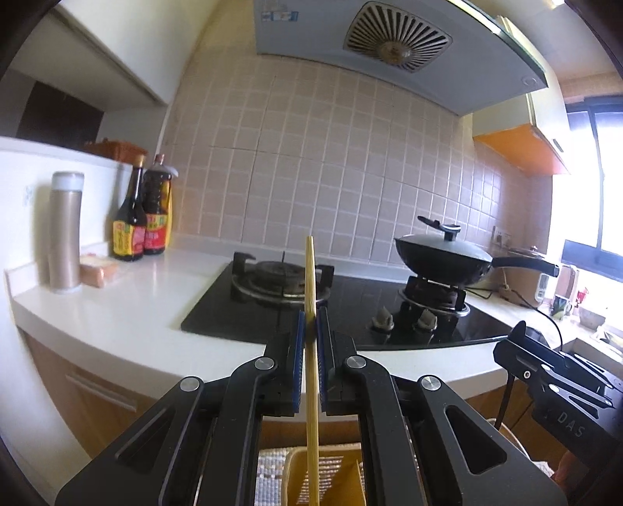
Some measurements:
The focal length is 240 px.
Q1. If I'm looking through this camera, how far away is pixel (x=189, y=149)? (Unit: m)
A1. 0.676

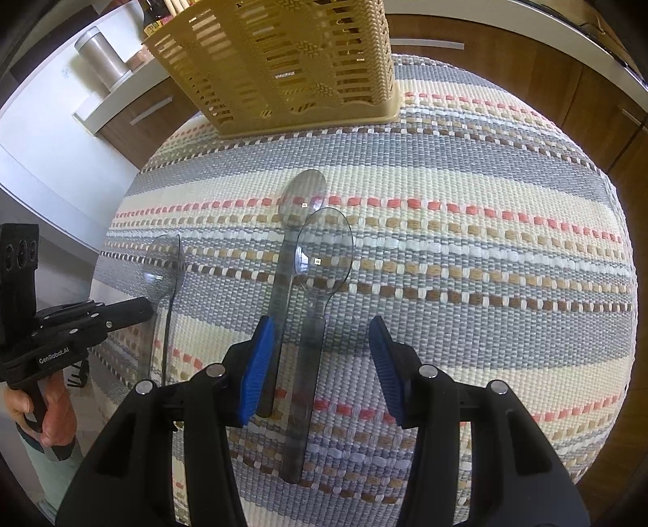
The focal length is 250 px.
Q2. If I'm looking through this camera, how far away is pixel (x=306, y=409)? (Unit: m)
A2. 0.123

